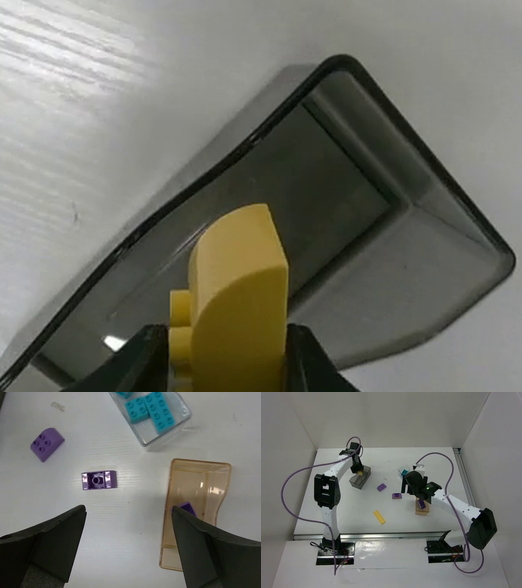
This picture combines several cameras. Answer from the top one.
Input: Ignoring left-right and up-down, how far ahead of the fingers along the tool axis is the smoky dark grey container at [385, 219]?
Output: 0.075 m
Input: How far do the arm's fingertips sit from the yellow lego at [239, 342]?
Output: 0.037 m
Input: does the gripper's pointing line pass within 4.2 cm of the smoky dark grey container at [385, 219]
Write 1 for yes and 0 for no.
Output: 0
